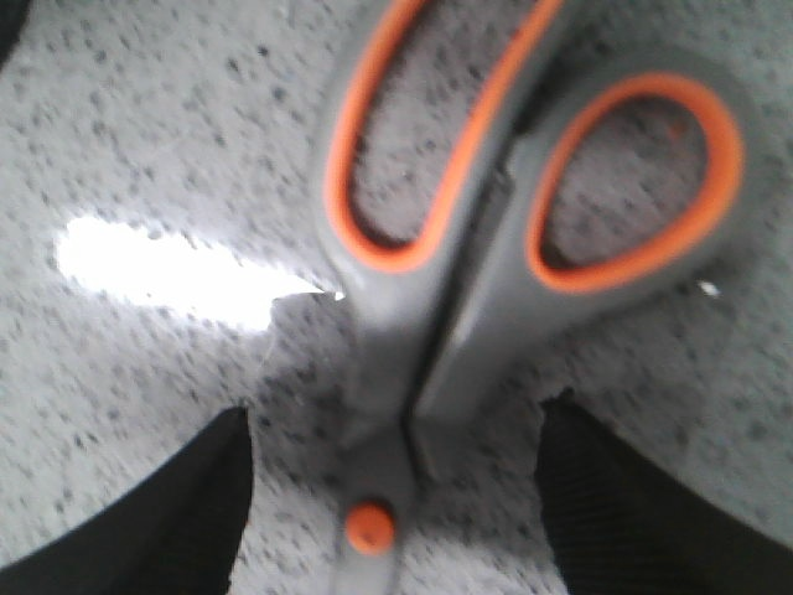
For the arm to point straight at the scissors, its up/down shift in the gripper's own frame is 1.2 centimeters up.
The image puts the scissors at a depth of 12.5 centimeters.
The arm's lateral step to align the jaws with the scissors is 0.6 centimeters right.
